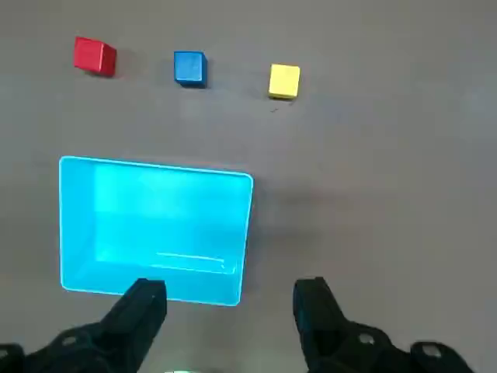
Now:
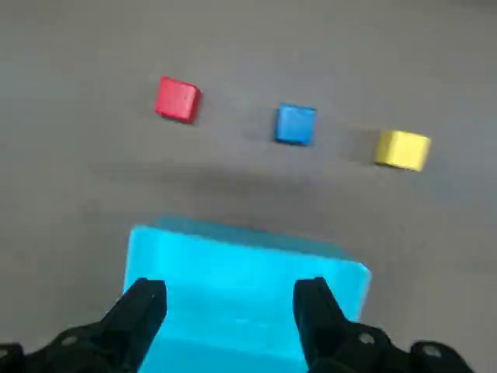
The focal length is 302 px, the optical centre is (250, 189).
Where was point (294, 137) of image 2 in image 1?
[188, 79]
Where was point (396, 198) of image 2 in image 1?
[289, 126]
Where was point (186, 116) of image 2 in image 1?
[100, 70]
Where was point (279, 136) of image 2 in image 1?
[177, 79]
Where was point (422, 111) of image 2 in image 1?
[301, 49]
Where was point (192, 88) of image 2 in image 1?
[102, 44]
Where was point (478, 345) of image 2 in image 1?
[379, 249]
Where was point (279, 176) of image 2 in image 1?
[188, 115]
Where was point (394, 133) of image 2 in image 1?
[269, 66]
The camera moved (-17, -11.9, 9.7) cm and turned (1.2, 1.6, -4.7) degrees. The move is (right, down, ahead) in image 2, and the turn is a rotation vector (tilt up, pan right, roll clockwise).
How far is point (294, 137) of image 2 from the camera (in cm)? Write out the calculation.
Same point in image 1: (188, 79)
Lens distortion: small
Corrected for the turn = (188, 79) rotated by (-1.2, -1.6, 4.7) degrees = (189, 80)
Shift in x = 189 − 294 = -105 px
Pixels from centre = 189 − 250 = -61 px
Depth = (focal length × move right − pixels from centre × move ahead) ÷ shift = (302 × (-17) − (-61) × 9.7) ÷ (-105) = (-5134 − (-591.7)) ÷ (-105) = -4542.3 ÷ (-105) = 43.3 cm
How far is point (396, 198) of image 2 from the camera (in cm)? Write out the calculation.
Same point in image 1: (289, 126)
Lens distortion: small
Corrected for the turn = (289, 126) rotated by (-1.2, -1.6, 4.7) degrees = (285, 136)
Shift in x = 285 − 396 = -111 px
Pixels from centre = 285 − 250 = 35 px
Depth = (focal length × move right − pixels from centre × move ahead) ÷ shift = (302 × (-17) − 35 × 9.7) ÷ (-111) = (-5134 − 339.5) ÷ (-111) = -5473.5 ÷ (-111) = 49.3 cm
